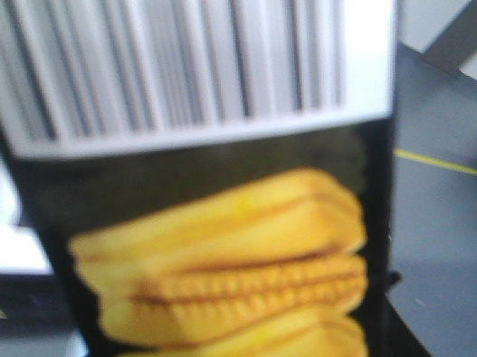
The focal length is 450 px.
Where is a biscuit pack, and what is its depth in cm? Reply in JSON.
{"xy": [206, 205], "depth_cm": 5.4}
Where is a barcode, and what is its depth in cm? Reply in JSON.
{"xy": [96, 77], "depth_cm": 4.8}
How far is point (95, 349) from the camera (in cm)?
6.1
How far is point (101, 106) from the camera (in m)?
0.049
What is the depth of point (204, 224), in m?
0.055
